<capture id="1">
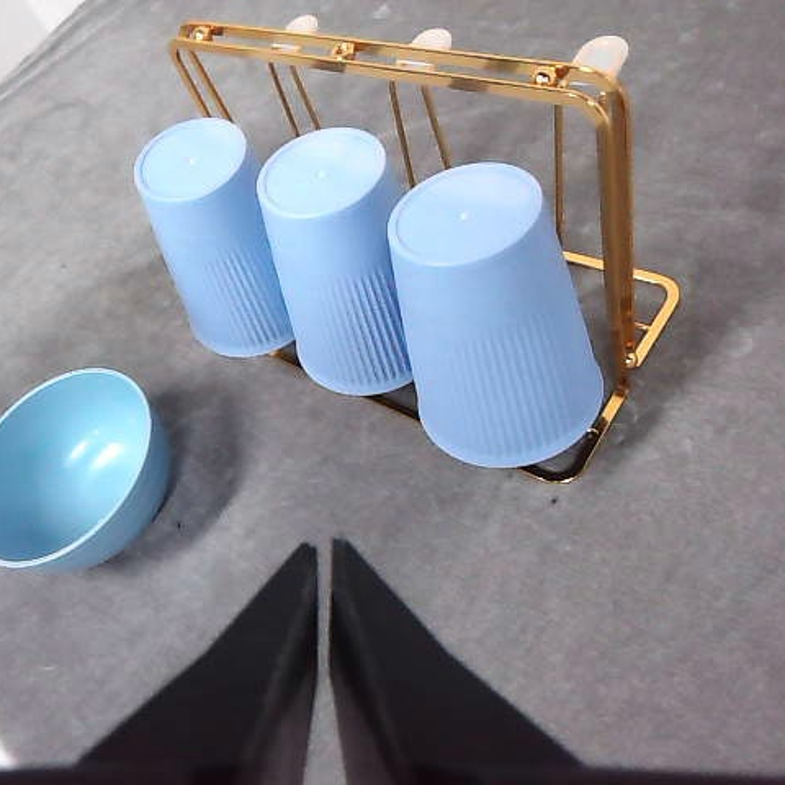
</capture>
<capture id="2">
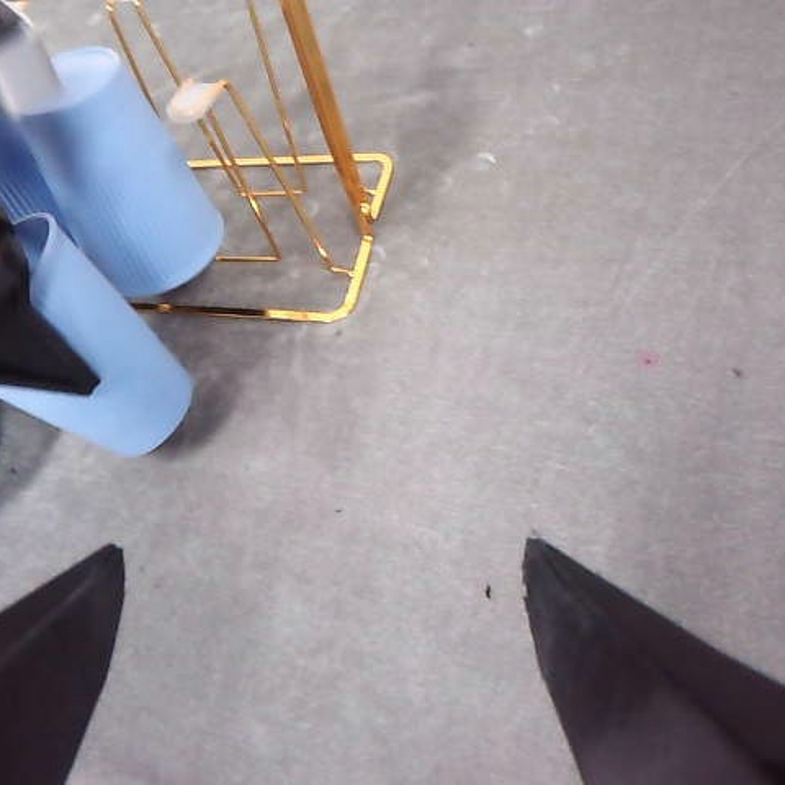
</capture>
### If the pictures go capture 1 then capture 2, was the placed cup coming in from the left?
no

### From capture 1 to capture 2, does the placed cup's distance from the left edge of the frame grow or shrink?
shrink

